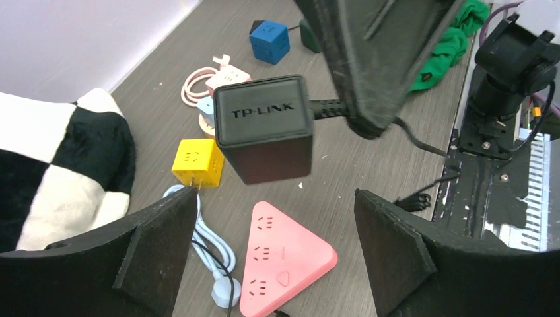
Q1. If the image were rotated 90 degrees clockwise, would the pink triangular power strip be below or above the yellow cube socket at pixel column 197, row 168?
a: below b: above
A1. a: below

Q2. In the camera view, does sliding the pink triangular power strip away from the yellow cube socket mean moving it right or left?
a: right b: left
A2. a: right

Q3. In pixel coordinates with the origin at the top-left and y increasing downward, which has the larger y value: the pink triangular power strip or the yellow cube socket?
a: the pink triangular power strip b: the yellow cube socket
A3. a: the pink triangular power strip

